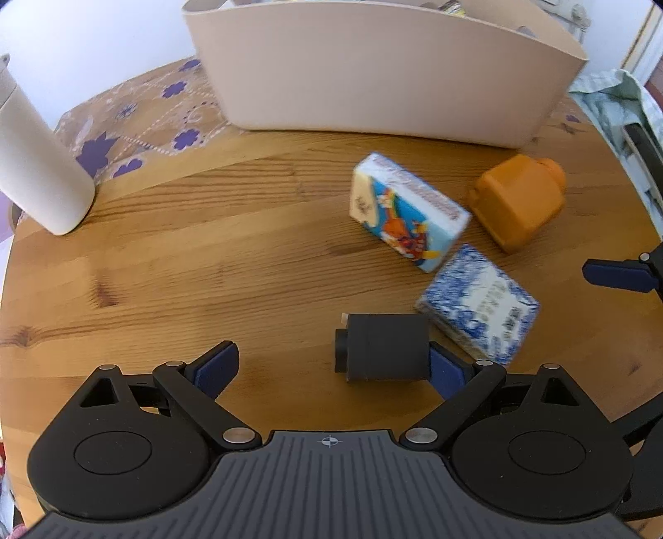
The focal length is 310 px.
sensor-to-surface at (525, 411) distance - 62 mm
which nearer the surface at (428, 201) or the surface at (303, 164) - the surface at (428, 201)
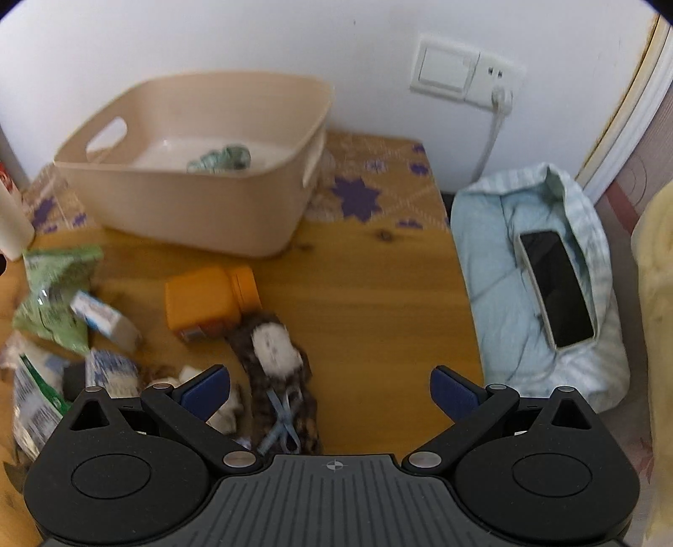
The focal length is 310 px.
sensor-to-surface at (555, 171) distance - 360 mm
which nearer the surface at (200, 276) or the surface at (432, 36) - the surface at (200, 276)
